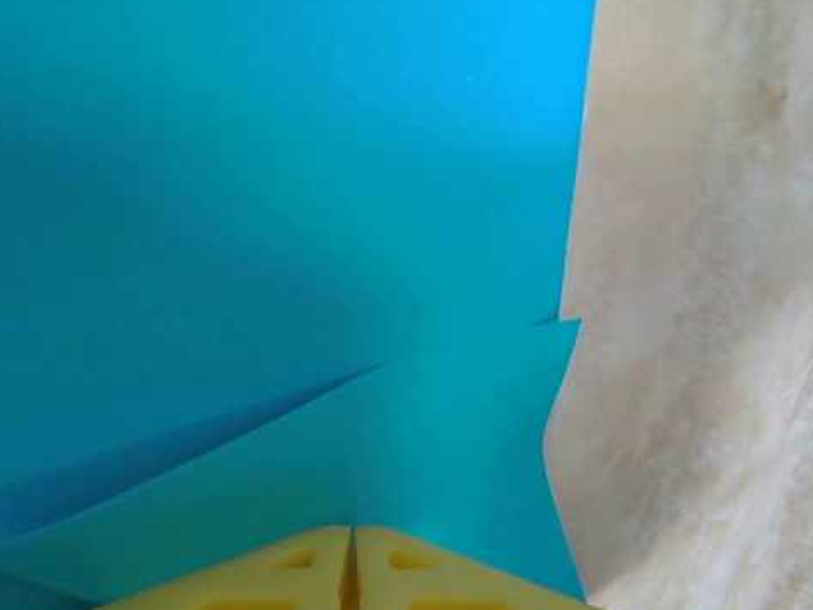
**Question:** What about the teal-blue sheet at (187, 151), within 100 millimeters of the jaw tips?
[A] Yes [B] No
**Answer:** A

